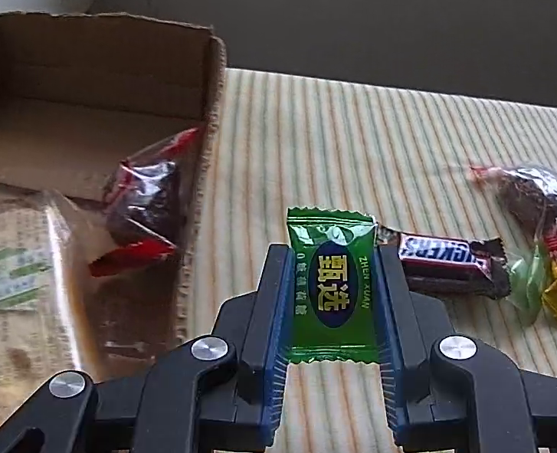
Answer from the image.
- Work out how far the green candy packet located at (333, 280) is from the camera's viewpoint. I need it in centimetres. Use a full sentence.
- In camera coordinates, the green candy packet located at (333, 280) has a depth of 11.9 centimetres.
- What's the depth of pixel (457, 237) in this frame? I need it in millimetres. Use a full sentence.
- Pixel (457, 237) lies at roughly 264 millimetres from the camera.
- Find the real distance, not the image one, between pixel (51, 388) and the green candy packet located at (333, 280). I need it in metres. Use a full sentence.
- Going straight from pixel (51, 388) to the green candy packet located at (333, 280) covers 0.072 metres.
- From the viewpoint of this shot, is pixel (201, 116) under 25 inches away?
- Yes
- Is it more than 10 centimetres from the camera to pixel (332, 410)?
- Yes
